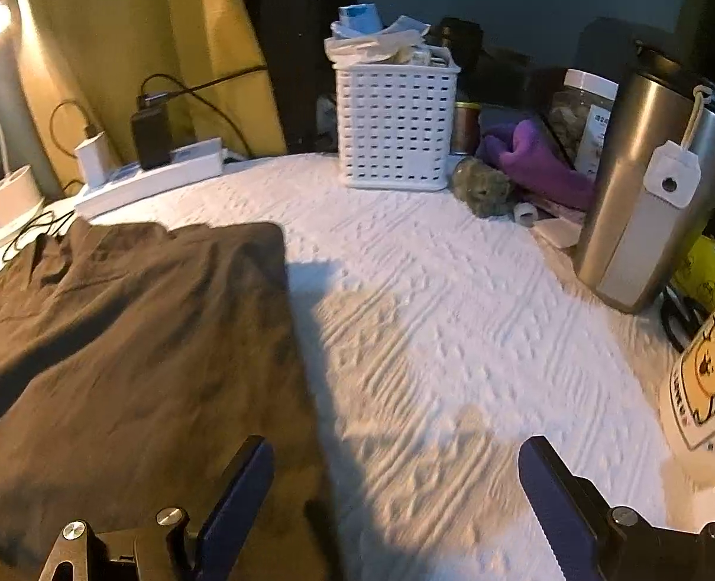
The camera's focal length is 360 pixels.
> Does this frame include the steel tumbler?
yep
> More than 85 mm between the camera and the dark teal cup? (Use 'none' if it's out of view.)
none
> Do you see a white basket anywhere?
yep
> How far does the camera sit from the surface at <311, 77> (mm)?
324 mm
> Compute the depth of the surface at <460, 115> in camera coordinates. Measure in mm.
347 mm
